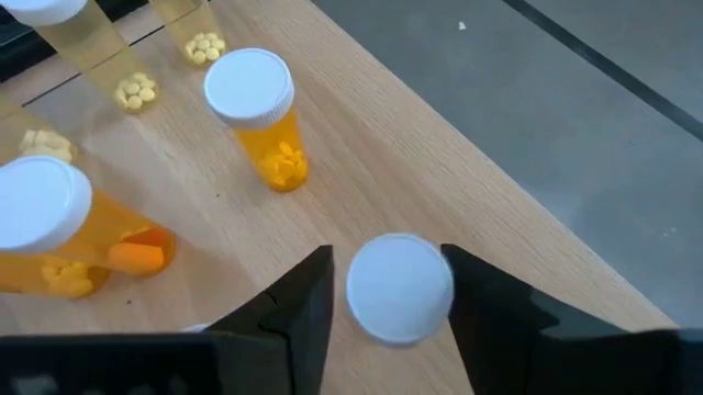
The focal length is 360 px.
[request] I need the yellow medicine bottle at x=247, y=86 at the white cap at x=45, y=187. Do I move it left or right in the picture?
[reply] left
[request] Within the camera frame, is the yellow medicine bottle situated up or down from the white cap at x=45, y=187?
[reply] up
[request] Does the yellow medicine bottle measure less than 2 inches in width?
[reply] Yes.
